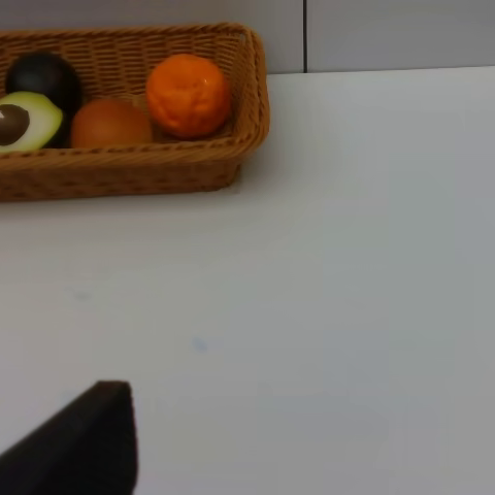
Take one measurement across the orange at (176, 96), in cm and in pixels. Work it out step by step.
Actual size ≈ 7.2 cm
Endpoints: (146, 96), (230, 96)
Size in the image = 230 − 146 = 84 px
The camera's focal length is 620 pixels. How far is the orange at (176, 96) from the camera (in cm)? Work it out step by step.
Distance from the camera = focal length × actual size ÷ size in the image = 620 × 7.2 ÷ 84 = 53.1 cm
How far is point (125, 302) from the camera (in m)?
0.461
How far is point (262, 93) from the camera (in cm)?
53.3
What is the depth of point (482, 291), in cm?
47.4
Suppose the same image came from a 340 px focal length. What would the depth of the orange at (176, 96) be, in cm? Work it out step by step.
Distance from the camera = focal length × actual size ÷ size in the image = 340 × 7.2 ÷ 84 = 29.1 cm
